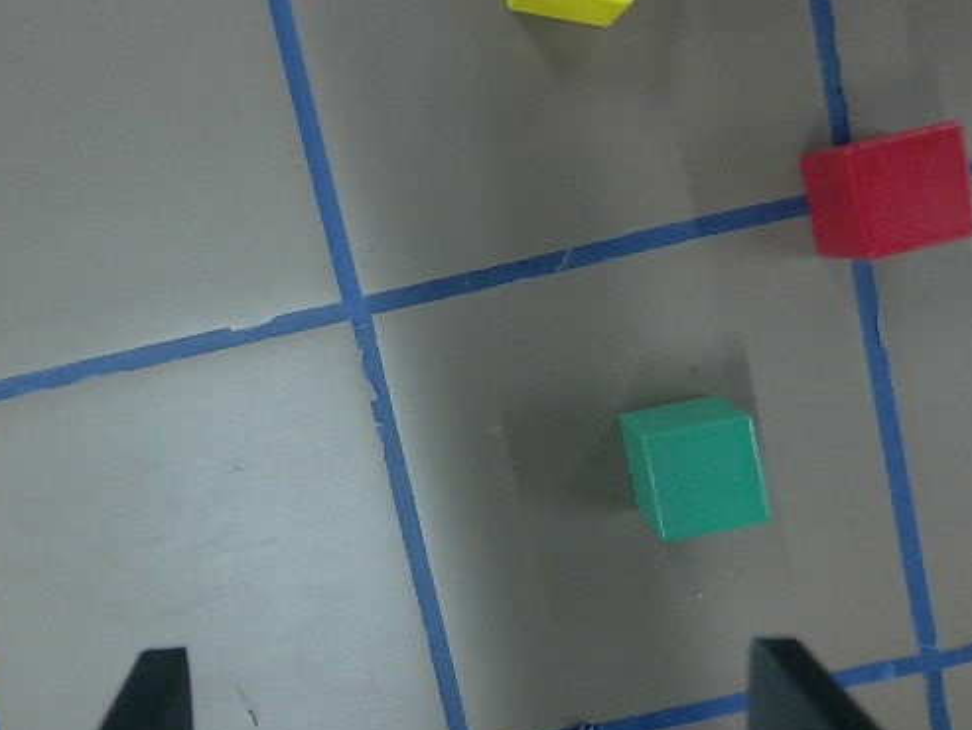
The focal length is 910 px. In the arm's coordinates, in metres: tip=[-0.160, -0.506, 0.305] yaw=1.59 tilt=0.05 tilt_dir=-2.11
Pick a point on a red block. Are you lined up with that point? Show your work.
Red block: at (892, 194)
Where the gripper would land: (443, 402)
Offset right in the picture ~ 0.193 m
Offset up in the picture ~ 0.098 m
Picture right, in the arm's axes = (cos(yaw), sin(yaw)) = (cos(1.59), sin(1.59)) = (-0.019, 1.000)
Picture up, in the arm's axes = (-sin(yaw), cos(yaw)) = (-1.000, -0.019)
Move = offset right * picture right + offset up * picture up = 0.193 * (-0.019, 1.000) + 0.098 * (-1.000, -0.019) = (-0.102, 0.191) m
Goal = tip + move = (-0.160, -0.506) + (-0.102, 0.191) = (-0.262, -0.315) m
Length of the move = sqrt((-0.102)**2 + 0.191**2) = 0.217 m
Lined up (within 0.02 m)? 0.217 >= 0.02, so no
